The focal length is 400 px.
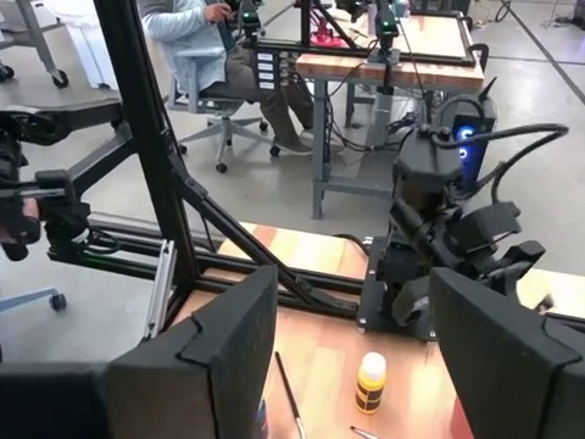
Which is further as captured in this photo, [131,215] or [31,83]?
[31,83]

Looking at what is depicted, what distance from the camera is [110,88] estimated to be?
359.0 cm

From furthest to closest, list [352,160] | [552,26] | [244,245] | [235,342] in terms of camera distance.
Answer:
[552,26]
[352,160]
[244,245]
[235,342]

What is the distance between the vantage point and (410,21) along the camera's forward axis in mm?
2126

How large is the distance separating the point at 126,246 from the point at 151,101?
35.9 cm

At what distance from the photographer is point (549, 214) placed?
2153 mm

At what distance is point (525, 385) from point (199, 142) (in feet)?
9.663

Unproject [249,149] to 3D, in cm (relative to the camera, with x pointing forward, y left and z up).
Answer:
(274.9, 29.2, 48.3)

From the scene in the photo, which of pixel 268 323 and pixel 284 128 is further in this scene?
pixel 284 128

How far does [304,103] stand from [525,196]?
1.478m

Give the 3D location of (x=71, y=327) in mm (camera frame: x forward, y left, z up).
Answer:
(1671, 896, -439)

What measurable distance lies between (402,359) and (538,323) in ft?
1.816

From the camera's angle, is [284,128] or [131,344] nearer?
[131,344]

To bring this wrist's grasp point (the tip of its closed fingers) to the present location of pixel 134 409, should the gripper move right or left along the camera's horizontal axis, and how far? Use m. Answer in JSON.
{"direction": "left", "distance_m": 0.034}

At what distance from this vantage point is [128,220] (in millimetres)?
2208

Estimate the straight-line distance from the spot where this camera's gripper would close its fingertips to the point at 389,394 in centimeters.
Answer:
49.6

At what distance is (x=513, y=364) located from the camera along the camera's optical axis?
6.6 cm

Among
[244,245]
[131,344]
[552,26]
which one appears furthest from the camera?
[552,26]

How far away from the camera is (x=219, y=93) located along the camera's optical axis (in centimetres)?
228.9

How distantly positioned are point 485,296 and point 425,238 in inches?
13.97

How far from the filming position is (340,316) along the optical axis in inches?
25.03

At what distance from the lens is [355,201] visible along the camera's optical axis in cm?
223.6

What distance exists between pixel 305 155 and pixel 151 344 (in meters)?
2.638

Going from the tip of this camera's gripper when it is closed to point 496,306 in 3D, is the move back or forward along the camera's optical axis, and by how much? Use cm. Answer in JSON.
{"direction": "back", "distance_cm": 3.1}

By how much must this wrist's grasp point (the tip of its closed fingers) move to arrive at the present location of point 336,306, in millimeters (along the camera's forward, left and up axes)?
(522, -54, -121)

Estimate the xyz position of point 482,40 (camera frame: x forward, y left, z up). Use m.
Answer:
(4.736, -2.372, 2.234)

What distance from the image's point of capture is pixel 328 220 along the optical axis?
83.41 inches
